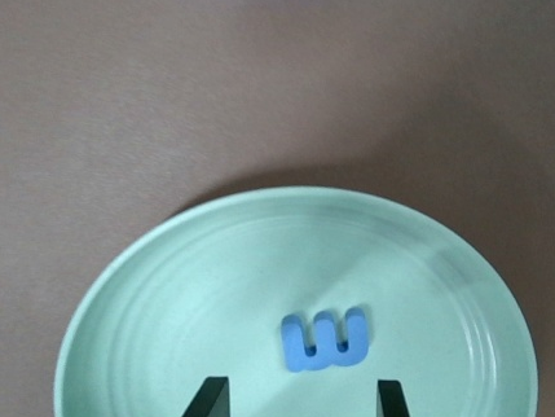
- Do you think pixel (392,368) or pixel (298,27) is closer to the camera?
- Pixel (298,27) sits closer.
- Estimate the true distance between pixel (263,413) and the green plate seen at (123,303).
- Just about 0.082m.
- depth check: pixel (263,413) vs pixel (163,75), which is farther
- The farther one is pixel (263,413).
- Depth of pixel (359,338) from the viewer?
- Approximately 0.208m.
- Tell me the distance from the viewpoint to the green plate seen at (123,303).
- I'd estimate 0.211m.
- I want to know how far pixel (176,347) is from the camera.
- Depth: 0.224m.
